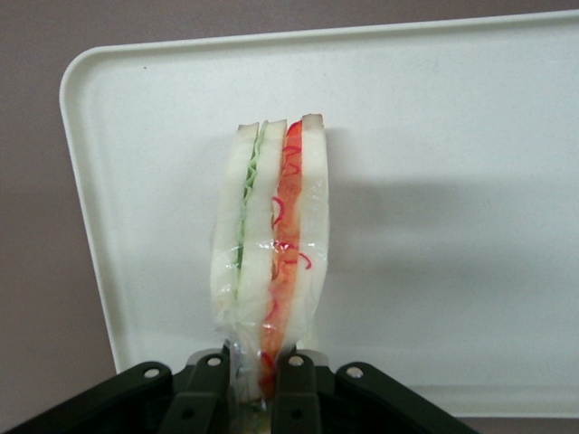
Which object, the sandwich at pixel [271, 262] or the point at [475, 135], has more distance to the camera?
The farther one is the point at [475, 135].
Tell me how far into the scene the point at [64, 106] sits, measured from the camera.
It's about 21.9 cm away.
how far between the sandwich at pixel [271, 262] and the point at [475, 135]
I get 16.1 cm.
Estimate the real-world distance between the point at [265, 312] and the point at [64, 106].
It comes to 19.2 cm.
